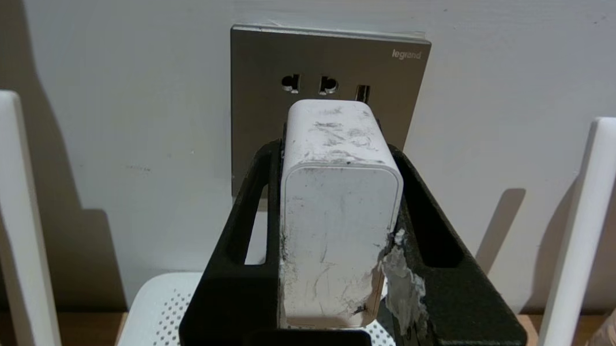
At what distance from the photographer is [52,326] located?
0.150 m

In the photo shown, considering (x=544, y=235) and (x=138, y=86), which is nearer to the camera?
(x=138, y=86)

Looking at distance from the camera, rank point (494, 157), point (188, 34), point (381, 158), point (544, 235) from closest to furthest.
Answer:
point (381, 158), point (188, 34), point (494, 157), point (544, 235)

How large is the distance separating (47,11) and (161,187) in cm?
9.5

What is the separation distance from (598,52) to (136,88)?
216 millimetres

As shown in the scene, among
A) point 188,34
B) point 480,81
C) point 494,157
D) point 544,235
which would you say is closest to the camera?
point 188,34

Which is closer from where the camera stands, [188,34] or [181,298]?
[188,34]

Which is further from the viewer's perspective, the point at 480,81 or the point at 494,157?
the point at 494,157

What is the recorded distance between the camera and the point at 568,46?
175 mm

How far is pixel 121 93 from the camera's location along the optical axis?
170 millimetres

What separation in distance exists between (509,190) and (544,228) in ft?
0.149

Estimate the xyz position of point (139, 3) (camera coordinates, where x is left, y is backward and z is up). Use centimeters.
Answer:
(6.8, -14.9, 6.9)

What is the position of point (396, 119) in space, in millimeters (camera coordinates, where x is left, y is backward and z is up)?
(-42, -181, 26)

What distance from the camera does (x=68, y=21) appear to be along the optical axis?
151 millimetres

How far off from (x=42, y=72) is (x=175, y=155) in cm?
6.7

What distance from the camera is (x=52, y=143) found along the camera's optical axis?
18.0cm

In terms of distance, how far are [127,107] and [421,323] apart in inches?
6.23

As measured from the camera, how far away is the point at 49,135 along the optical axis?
178 mm

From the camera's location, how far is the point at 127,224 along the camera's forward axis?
0.699 feet

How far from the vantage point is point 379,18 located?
6.33 inches

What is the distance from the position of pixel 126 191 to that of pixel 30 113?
5.8 centimetres

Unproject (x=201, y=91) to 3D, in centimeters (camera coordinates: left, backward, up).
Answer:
(4.9, -17.2, 3.8)

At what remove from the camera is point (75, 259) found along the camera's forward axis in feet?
0.739
